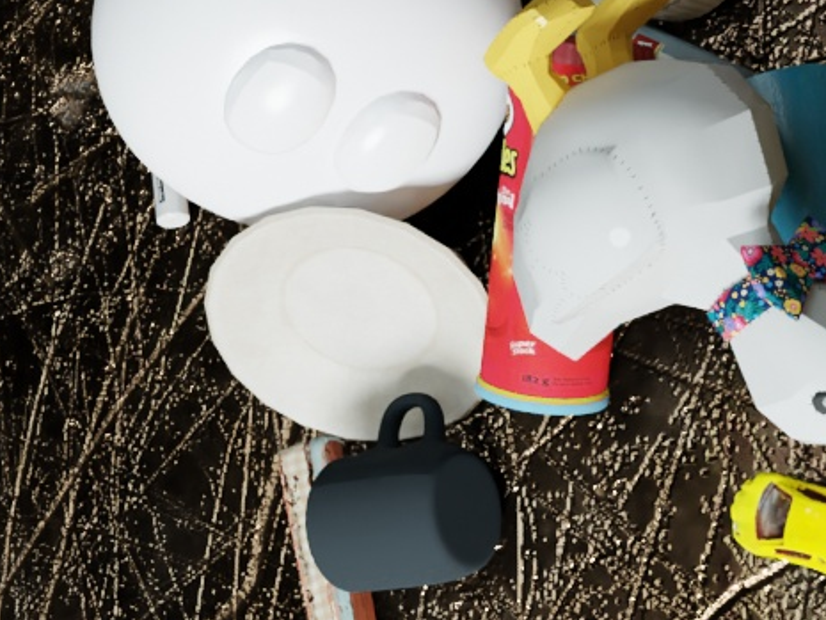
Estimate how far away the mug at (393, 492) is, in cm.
101.3
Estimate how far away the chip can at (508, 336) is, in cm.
95.7
